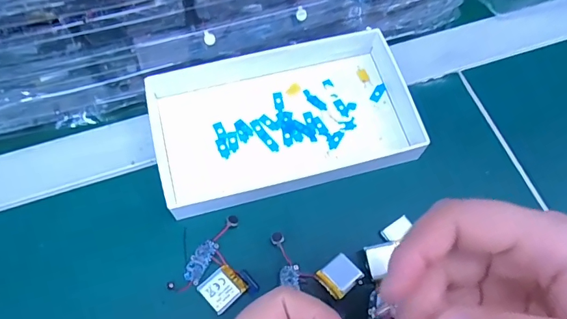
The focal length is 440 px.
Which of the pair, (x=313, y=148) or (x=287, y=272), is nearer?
(x=287, y=272)

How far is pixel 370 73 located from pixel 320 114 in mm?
53

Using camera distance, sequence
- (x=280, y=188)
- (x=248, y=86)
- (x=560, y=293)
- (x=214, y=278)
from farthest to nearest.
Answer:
1. (x=248, y=86)
2. (x=280, y=188)
3. (x=214, y=278)
4. (x=560, y=293)

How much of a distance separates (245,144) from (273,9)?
0.318ft

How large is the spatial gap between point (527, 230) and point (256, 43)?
227 millimetres

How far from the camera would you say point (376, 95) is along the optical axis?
330mm

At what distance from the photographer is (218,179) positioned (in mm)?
299

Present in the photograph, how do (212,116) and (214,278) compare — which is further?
(212,116)

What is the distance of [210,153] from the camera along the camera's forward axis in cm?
30.6

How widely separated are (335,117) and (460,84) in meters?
0.10

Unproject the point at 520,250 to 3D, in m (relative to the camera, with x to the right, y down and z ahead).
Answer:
(0.087, 0.034, 0.161)

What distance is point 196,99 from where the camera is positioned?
328 mm

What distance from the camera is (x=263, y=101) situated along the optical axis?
0.33m

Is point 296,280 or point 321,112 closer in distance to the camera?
point 296,280

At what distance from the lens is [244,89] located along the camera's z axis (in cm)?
33.2

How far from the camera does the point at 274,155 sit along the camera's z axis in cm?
31.0

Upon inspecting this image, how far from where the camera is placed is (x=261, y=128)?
31.7 cm

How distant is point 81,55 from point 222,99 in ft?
0.32

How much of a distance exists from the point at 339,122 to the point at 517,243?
0.578 feet

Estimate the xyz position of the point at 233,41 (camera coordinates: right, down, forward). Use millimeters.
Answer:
(-37, -87, 324)

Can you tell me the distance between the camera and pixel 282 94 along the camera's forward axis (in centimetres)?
32.8

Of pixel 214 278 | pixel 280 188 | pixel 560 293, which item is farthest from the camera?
pixel 280 188

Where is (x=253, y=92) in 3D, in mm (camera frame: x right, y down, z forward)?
(-23, -50, 330)
